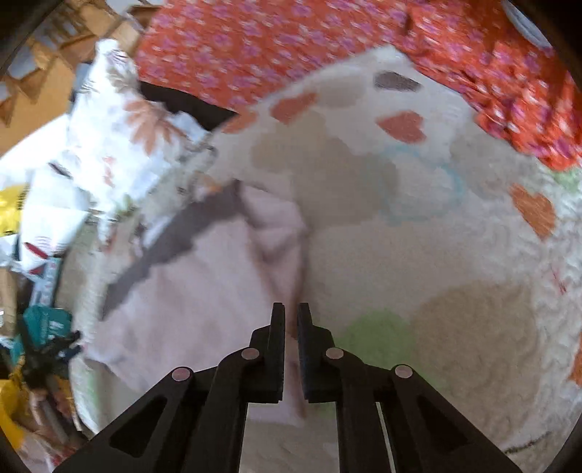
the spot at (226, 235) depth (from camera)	240 mm
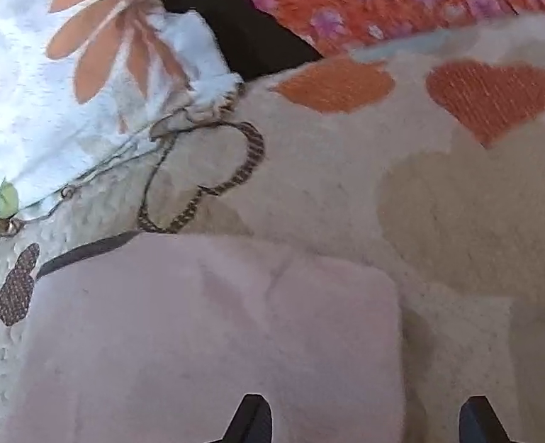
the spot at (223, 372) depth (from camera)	163 mm
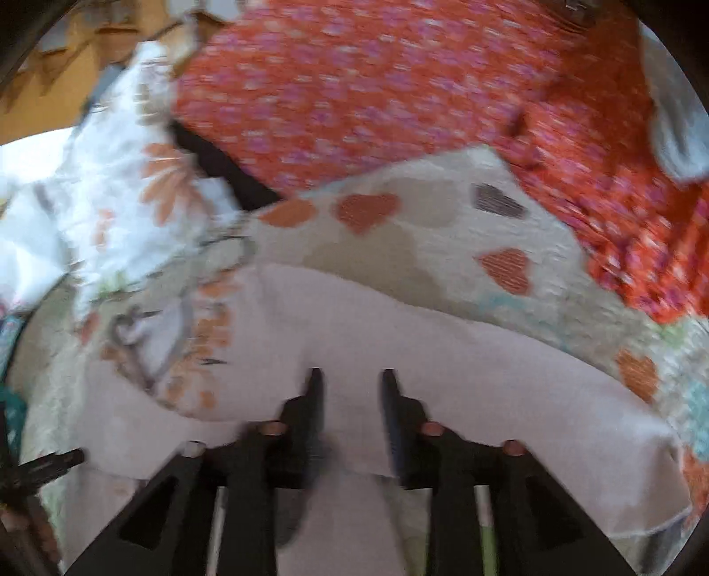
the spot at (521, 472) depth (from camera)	56 mm
